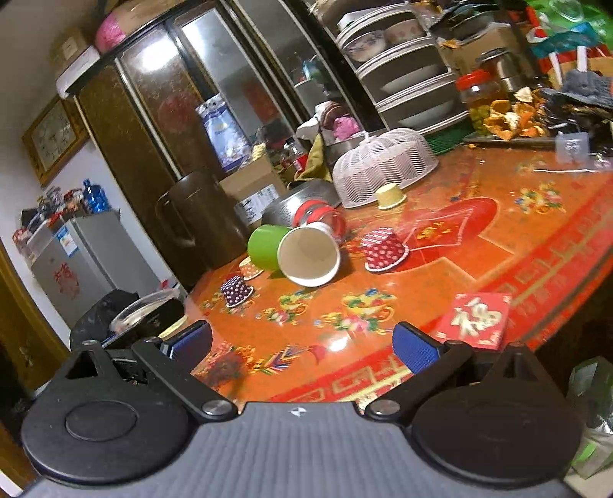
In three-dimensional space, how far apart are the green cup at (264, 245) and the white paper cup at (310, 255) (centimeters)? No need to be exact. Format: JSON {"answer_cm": 11}
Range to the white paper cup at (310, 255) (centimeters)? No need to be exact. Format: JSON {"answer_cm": 33}
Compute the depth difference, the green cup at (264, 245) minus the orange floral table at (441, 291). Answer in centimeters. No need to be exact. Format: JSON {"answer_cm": 21}
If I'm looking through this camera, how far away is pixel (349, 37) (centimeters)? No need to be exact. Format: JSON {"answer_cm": 52}
